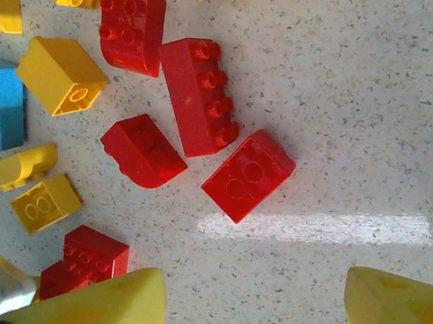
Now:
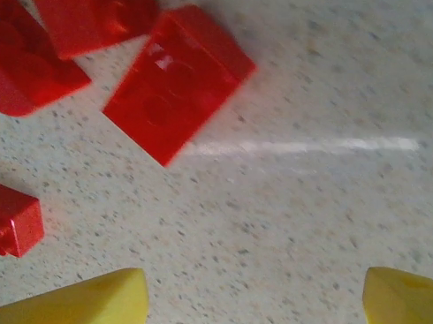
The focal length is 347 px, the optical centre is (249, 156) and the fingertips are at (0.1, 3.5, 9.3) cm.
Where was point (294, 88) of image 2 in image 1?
[318, 178]
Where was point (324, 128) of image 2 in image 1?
[336, 203]
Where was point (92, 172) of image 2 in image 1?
[175, 227]
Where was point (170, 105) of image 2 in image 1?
[244, 186]
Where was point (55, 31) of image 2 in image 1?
[188, 143]
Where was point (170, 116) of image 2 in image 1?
[244, 193]
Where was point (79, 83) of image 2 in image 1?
[181, 168]
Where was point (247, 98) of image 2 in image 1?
[289, 183]
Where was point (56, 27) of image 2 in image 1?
[190, 142]
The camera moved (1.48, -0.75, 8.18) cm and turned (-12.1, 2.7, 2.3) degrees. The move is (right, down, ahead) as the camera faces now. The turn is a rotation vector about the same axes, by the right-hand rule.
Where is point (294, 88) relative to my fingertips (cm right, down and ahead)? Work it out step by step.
In image 1: (318, 178)
Lens distortion: small
Without the rotation = (318, 178) rotated by (12.1, -2.7, -2.3) degrees = (301, 102)
Disparity in y = 102 − 88 = 14 px
Pixels from centre = 102 − 156 = -54 px
Depth = (focal length × move down − pixels from centre × move ahead) ÷ disparity = (347 × (-0.75) − (-54) × 8.18) ÷ 14 = (-260.25 − (-441.72)) ÷ 14 = 181.47 ÷ 14 = 13.0 cm
Right of the camera = (x − centre x) × depth ÷ focal length = (294 − 249) × 13.0 ÷ 347 = 1.7 cm
Down from the camera = (y − centre y) × depth ÷ focal length = (88 − 156) × 13.0 ÷ 347 = -2.5 cm
Offset = (right, down, depth) − fingertips = (1.7, -2.5, 13.0) − (0.1, 3.5, 9.3) = (1.6, -6.0, 3.7) cm
Between the fingers? no
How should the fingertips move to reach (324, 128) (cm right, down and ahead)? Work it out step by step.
In image 1: (336, 203)
Lens distortion: small
Without the rotation = (336, 203) rotated by (12.1, -2.7, -2.3) degrees = (319, 126)
Disparity in x = 319 − 324 = -5 px, too small to triangulate
Depth ≈ 13.1 cm
Right of the camera = (x − centre x) × depth ÷ focal length = (324 − 249) × 13.1 ÷ 347 = 2.8 cm
Down from the camera = (y − centre y) × depth ÷ focal length = (128 − 156) × 13.1 ÷ 347 = -1.1 cm
Offset = (right, down, depth) − fingertips = (2.8, -1.1, 13.1) − (0.1, 3.5, 9.3) = (2.7, -4.6, 3.8) cm
Between the fingers? no
